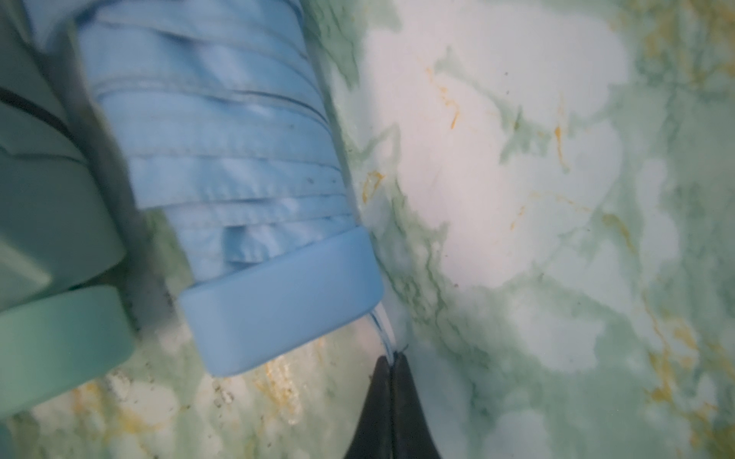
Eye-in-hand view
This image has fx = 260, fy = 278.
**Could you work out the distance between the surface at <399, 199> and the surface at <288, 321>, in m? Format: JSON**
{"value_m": 0.054}

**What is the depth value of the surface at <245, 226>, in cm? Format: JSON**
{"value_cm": 6.4}

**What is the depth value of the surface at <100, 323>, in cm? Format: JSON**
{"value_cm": 7.3}

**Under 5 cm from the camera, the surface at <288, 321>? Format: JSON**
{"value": false}

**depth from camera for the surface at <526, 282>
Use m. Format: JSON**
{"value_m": 0.099}

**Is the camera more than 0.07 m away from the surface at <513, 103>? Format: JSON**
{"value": true}

